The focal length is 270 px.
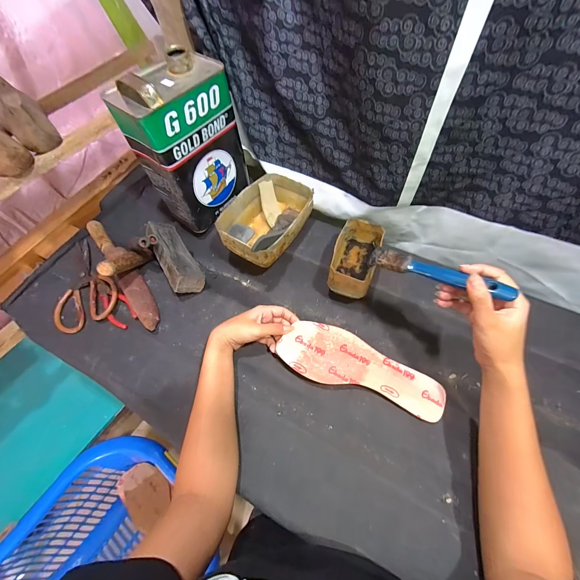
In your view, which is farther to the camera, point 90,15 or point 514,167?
point 90,15

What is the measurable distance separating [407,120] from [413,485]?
1.840 feet

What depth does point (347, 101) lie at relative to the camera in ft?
1.726

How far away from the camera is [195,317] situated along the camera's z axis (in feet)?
1.573

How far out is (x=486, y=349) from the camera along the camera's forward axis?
295 mm

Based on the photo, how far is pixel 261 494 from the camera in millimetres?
346

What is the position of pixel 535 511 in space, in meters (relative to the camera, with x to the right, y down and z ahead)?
(0.235, 0.213, 0.263)

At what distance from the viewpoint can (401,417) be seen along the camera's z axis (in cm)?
38.3

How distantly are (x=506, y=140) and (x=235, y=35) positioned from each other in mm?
578

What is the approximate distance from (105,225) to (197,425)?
471 millimetres

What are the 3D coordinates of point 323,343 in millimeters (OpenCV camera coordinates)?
(50, 81, 415)

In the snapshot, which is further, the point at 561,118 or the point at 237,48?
the point at 237,48

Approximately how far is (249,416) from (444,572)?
10.99 inches

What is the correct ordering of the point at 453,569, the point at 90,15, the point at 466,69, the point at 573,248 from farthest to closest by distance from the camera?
1. the point at 90,15
2. the point at 573,248
3. the point at 466,69
4. the point at 453,569

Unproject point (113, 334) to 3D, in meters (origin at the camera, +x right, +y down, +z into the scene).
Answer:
(-0.301, 0.076, 0.467)

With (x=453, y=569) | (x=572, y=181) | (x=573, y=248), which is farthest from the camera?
(x=573, y=248)

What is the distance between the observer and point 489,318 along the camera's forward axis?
29.1cm

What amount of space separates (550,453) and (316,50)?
74.9cm

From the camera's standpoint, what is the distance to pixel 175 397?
0.416m

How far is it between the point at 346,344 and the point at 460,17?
46.5 centimetres

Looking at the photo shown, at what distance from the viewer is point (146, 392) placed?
416 mm

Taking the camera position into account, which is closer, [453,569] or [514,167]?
[453,569]

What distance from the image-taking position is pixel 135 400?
41.4 centimetres
